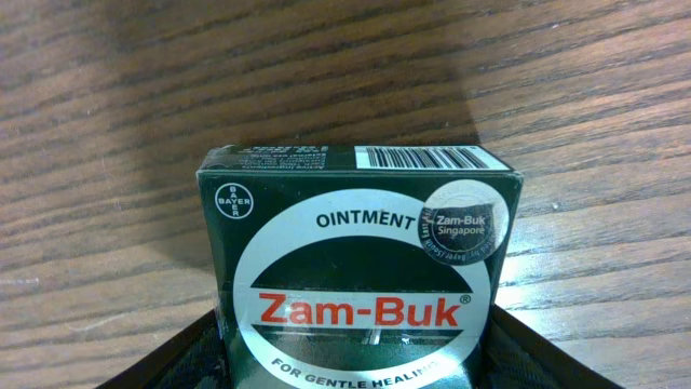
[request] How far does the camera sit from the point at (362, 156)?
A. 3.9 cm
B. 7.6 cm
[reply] B.
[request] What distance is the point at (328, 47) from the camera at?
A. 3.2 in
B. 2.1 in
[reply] A.
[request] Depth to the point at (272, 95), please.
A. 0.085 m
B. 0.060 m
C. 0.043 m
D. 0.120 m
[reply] A.
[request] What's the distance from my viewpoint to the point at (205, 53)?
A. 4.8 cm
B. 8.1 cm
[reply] B.
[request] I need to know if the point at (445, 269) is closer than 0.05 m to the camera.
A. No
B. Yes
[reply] A.
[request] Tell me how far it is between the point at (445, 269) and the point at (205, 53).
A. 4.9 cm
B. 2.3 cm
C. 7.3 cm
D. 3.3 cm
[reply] C.
